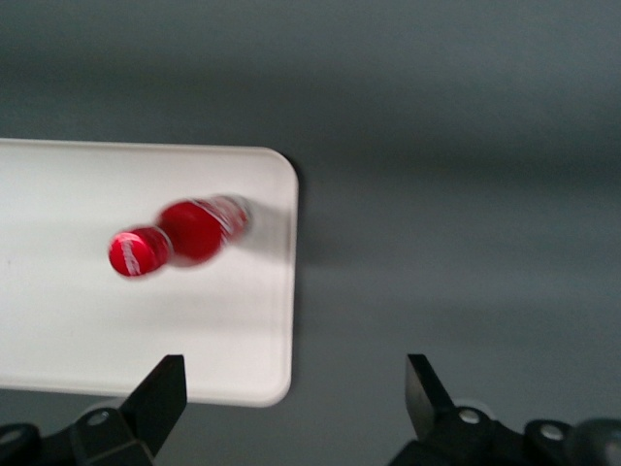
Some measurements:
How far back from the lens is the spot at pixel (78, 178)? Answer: 383 millimetres
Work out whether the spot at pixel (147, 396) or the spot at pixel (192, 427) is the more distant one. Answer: the spot at pixel (192, 427)
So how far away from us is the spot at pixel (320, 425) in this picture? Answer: 410 millimetres
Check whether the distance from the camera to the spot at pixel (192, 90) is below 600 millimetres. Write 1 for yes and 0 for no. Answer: 1
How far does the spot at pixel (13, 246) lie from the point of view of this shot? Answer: 393 millimetres
